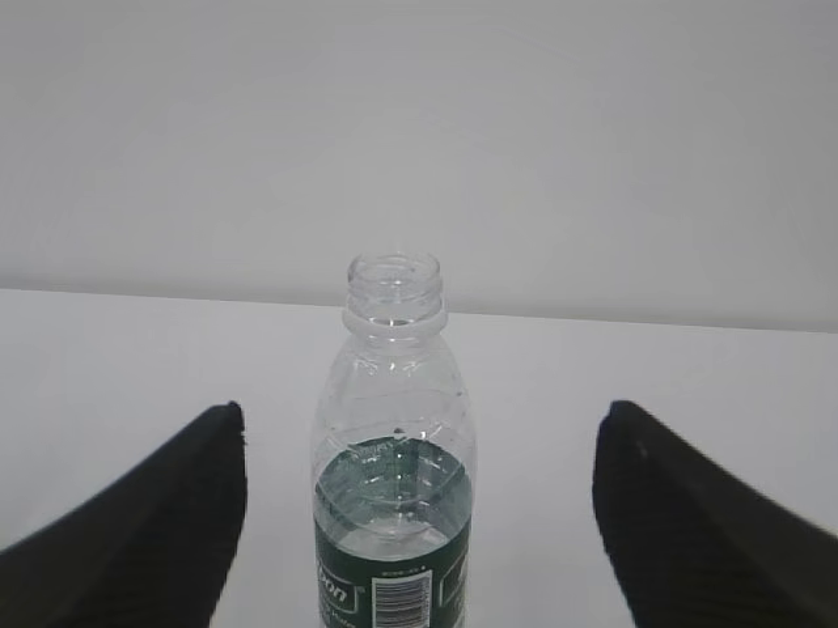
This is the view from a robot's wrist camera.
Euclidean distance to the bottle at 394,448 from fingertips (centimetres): 9
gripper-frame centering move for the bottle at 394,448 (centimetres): 1 to the left and 6 down
